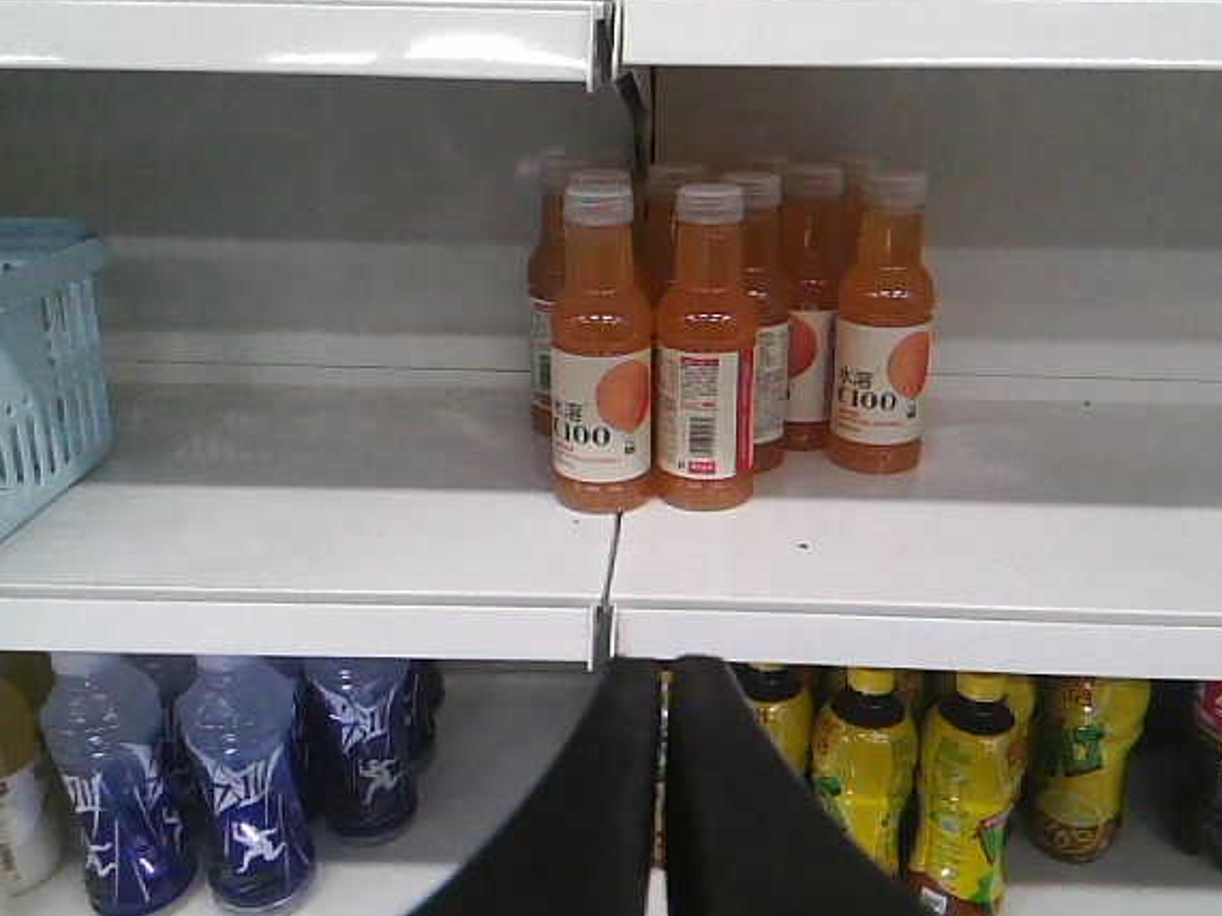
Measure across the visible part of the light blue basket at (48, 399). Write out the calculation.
Physical span: about 18.2 cm
Endpoints: (48, 221), (48, 501)
Span in the image = 501 - 221 = 280 px
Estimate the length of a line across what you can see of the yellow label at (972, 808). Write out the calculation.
Physical span: about 5.5 cm
Endpoints: (920, 801), (1009, 814)
Span in the image = sqrt((1009 - 920)^2 + (814 - 801)^2) = 90 px
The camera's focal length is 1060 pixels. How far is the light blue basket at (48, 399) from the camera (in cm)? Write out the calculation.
Distance = focal length * physical span / span in the image = 1060 * 18.2 / 280 = 68.9 cm
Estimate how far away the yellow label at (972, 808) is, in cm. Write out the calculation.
Distance = focal length * physical span / span in the image = 1060 * 5.5 / 90 = 64.8 cm
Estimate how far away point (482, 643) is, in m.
0.571
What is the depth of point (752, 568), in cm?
60.1
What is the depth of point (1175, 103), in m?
0.778
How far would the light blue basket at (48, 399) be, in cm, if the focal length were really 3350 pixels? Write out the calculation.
Distance = focal length * physical span / span in the image = 3350 * 18.2 / 280 = 217.8 cm
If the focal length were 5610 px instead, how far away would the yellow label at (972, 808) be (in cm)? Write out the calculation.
Distance = focal length * physical span / span in the image = 5610 * 5.5 / 90 = 342.8 cm
